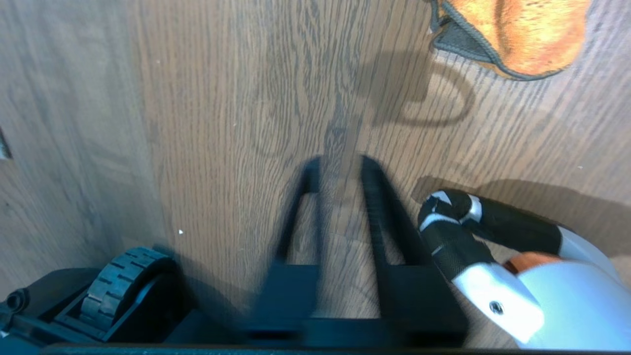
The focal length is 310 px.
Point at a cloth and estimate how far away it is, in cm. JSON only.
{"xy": [513, 34], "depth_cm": 19.3}
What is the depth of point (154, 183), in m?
0.439
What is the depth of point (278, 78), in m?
0.311
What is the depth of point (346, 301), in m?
0.440
